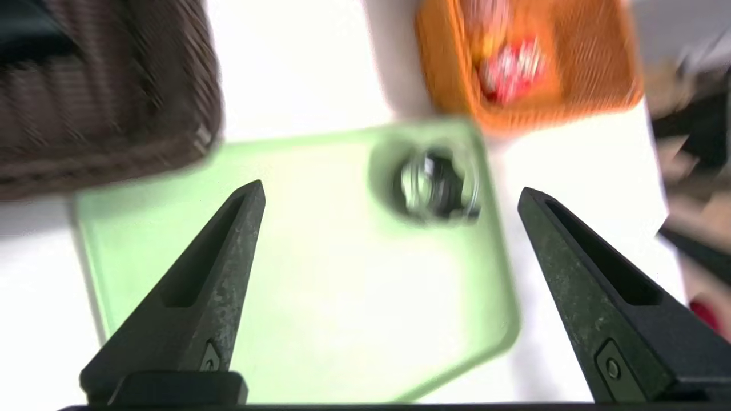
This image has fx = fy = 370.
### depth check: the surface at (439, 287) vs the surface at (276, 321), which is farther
The surface at (439, 287) lies farther out.

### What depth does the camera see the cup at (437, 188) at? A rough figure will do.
35 centimetres, roughly.

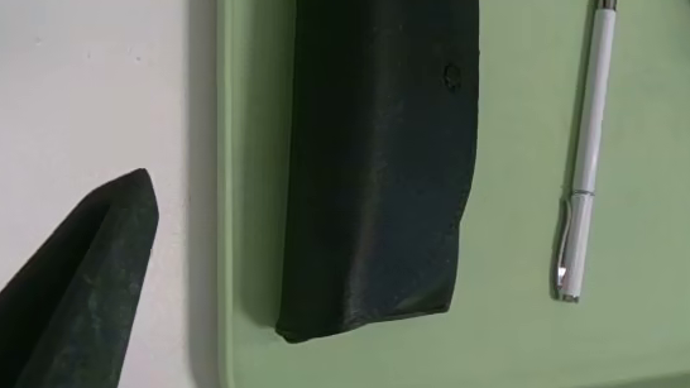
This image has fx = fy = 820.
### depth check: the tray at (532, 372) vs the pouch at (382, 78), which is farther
The tray lies farther out.

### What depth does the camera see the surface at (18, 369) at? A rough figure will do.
8 centimetres, roughly.

